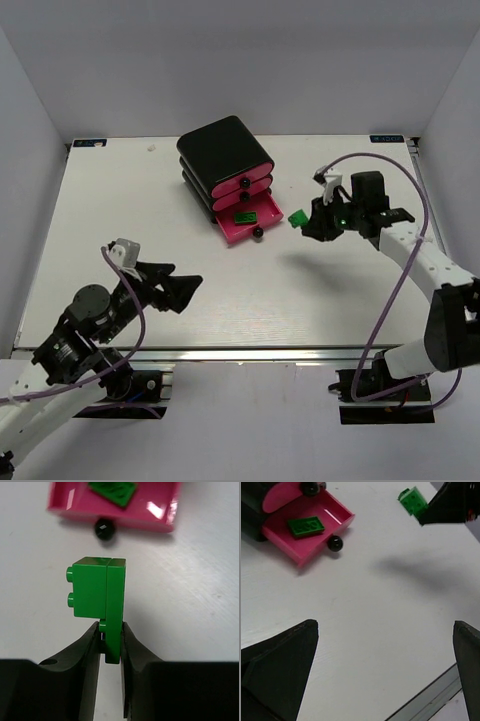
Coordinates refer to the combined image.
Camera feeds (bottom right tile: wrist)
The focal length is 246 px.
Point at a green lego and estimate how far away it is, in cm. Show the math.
Location: (412, 501)
Edges: (404, 508), (421, 495)
Size in pixels = √((421 − 404)² + (508 − 495)²) = 21 px
True size ≈ 3.6 cm
Depth = focal length × true size / size in pixels = 246 × 3.6 / 21 = 42.2 cm
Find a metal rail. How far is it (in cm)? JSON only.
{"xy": [444, 685], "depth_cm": 44.4}
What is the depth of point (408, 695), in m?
0.400
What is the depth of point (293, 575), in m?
0.413
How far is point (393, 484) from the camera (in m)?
0.715
